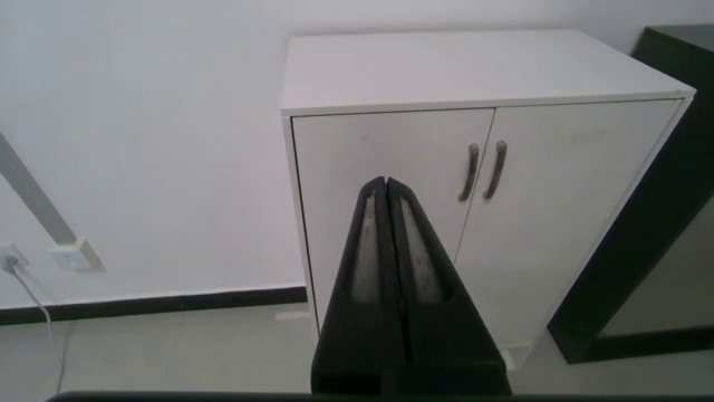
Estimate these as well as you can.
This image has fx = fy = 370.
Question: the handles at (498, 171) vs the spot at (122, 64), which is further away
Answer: the spot at (122, 64)

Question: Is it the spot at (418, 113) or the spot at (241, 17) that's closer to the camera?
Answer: the spot at (418, 113)

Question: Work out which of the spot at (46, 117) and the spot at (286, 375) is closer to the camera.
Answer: the spot at (46, 117)

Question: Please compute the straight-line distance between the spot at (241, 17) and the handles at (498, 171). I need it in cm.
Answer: approx. 48 centimetres

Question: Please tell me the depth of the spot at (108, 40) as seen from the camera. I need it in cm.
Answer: approx. 61 centimetres

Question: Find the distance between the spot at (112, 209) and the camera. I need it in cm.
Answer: approx. 84 centimetres

